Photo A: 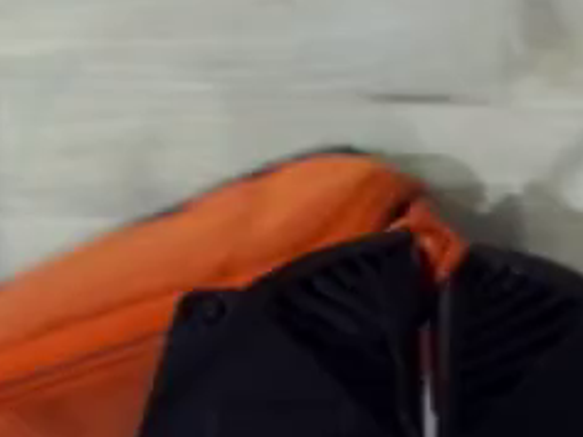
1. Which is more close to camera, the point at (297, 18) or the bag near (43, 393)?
the bag near (43, 393)
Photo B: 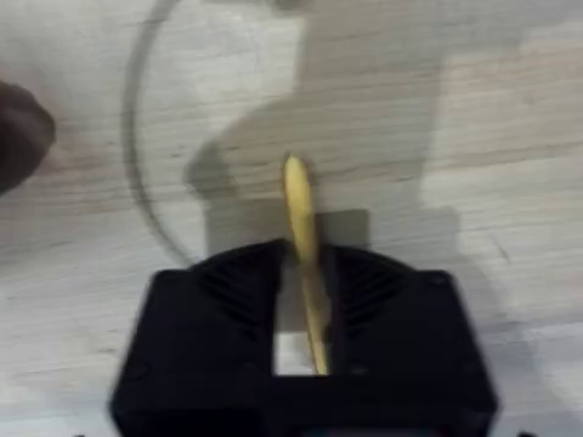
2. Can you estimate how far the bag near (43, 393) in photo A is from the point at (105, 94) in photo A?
~12.8 cm
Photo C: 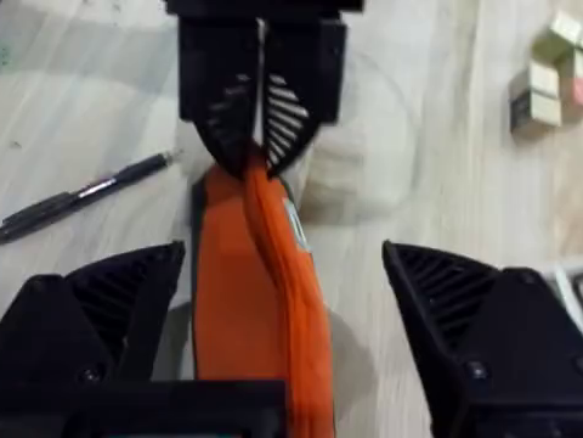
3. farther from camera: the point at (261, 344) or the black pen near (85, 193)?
the black pen near (85, 193)
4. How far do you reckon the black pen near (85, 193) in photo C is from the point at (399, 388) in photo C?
~27.3 cm
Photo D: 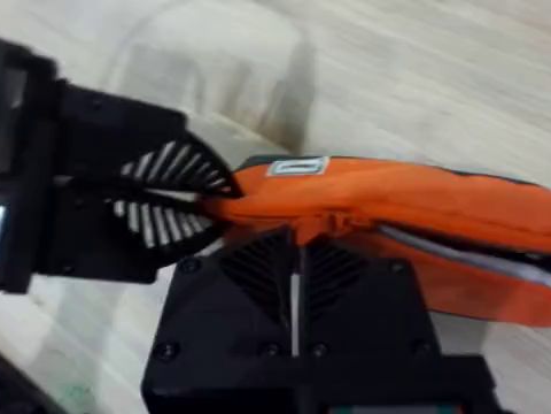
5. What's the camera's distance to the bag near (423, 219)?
~19.4 cm
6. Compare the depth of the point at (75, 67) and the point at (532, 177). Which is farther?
the point at (75, 67)
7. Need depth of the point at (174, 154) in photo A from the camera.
~32.9 cm
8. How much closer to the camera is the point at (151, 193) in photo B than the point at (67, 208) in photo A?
15.0 cm
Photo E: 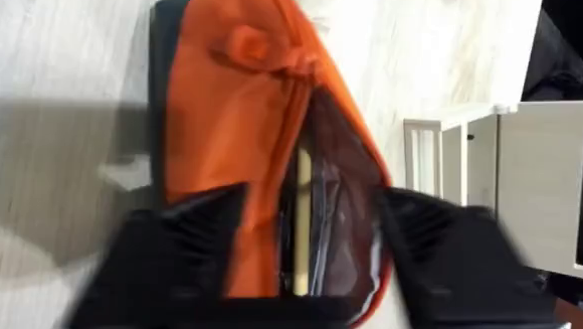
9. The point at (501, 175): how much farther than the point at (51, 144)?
~20.3 cm
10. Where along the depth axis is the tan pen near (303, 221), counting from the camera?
~24.9 cm
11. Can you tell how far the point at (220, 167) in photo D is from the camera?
~22.5 cm
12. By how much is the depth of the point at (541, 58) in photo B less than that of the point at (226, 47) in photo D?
16.2 cm
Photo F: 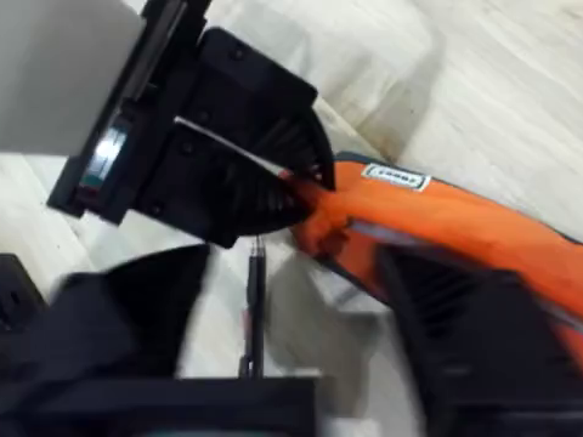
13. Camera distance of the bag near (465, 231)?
~20.0 cm
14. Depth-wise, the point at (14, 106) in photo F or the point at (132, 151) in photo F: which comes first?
the point at (14, 106) in photo F
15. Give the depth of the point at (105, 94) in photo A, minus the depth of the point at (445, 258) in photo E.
21.8 cm
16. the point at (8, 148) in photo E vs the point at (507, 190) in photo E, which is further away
the point at (507, 190) in photo E
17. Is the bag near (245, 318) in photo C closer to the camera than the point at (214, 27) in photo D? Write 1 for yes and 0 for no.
1
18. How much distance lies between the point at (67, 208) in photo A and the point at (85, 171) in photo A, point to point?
~1.5 cm
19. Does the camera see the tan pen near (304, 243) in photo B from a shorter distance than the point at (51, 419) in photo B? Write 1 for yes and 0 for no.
1
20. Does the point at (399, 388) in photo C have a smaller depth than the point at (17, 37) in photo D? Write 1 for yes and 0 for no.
1
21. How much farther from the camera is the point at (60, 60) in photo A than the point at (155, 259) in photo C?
18.6 cm
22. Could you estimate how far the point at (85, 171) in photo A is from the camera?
~34.4 cm
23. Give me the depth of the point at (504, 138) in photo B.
~18.5 cm
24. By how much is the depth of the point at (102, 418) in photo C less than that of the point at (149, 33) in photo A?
24.0 cm
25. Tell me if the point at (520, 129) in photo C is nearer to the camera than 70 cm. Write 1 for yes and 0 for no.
1
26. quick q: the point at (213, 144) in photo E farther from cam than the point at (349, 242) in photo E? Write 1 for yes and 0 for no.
0
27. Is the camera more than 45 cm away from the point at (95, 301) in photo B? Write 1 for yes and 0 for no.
0
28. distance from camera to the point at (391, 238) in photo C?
~36.8 cm
